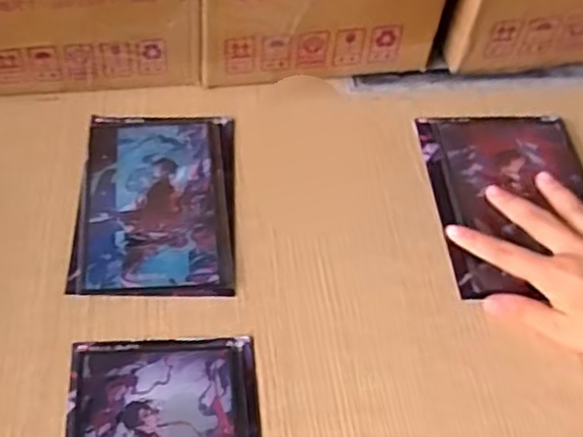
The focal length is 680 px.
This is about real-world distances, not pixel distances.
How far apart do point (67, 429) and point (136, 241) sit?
15.7cm

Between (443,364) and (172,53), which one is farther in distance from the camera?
(172,53)

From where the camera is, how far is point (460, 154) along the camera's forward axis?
1.972 ft

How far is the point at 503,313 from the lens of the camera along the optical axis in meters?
0.49

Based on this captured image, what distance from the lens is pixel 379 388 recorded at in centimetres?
45.3

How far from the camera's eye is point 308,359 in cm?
46.3

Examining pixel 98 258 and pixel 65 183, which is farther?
pixel 65 183

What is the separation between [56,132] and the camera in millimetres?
584

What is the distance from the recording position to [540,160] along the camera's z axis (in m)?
0.60

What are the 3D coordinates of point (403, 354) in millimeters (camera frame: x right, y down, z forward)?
(74, 93, 473)

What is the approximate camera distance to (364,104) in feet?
2.11

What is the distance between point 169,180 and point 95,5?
0.515ft

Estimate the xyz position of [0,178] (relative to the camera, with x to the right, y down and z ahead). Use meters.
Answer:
(-0.241, -0.034, 0.543)

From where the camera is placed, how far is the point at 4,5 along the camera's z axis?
543mm

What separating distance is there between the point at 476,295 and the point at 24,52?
0.42 m

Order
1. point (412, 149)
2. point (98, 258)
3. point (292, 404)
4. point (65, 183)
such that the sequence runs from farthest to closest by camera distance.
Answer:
point (412, 149), point (65, 183), point (98, 258), point (292, 404)

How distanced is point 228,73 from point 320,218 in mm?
173

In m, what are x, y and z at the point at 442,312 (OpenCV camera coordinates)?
(0.104, 0.068, 0.497)

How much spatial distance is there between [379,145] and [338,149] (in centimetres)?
3.5

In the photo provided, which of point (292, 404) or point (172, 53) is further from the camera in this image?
point (172, 53)

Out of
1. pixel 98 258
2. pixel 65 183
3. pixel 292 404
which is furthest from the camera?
pixel 65 183

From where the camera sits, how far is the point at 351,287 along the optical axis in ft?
1.66

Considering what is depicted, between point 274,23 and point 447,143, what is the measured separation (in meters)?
0.17
